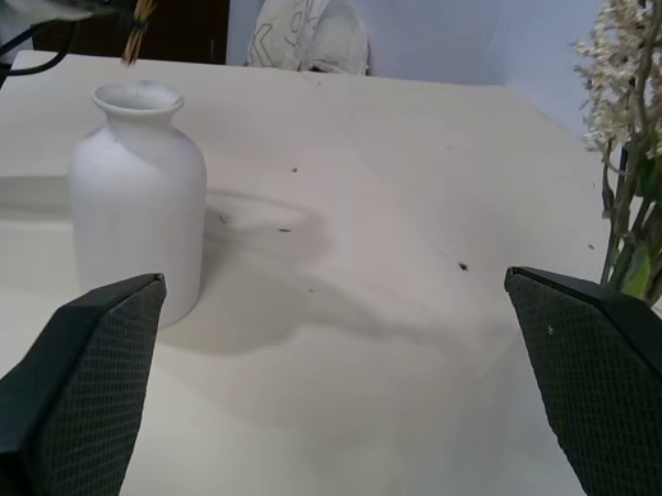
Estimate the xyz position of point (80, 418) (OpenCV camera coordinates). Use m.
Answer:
(-0.032, 0.022, 0.063)

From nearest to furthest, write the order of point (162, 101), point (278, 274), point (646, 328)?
point (646, 328), point (162, 101), point (278, 274)

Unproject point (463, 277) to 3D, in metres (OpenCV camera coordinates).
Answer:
(0.108, 0.024, 0.419)

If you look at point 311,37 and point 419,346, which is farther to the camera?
point 311,37

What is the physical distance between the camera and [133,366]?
81 mm

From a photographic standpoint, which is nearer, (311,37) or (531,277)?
(531,277)

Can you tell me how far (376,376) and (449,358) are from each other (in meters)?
0.055

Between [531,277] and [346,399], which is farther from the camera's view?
[346,399]

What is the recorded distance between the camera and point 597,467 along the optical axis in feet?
0.252

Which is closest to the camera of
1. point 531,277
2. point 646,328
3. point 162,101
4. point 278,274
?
point 646,328

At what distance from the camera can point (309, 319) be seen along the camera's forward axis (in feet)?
1.142

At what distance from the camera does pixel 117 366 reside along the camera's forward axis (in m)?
0.074

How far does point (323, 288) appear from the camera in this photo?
37.5 cm

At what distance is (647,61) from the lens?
0.475ft

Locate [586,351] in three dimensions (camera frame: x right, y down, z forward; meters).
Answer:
(0.039, 0.016, 0.079)

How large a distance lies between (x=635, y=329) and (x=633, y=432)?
0.046ft

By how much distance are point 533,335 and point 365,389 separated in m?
0.224

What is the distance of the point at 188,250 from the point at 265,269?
90mm

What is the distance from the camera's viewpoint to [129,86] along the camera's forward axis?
26.9cm

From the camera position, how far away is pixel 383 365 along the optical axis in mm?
328

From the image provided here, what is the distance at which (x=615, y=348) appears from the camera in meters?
0.072

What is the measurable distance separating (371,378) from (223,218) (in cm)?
18.8

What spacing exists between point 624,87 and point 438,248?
0.301 m
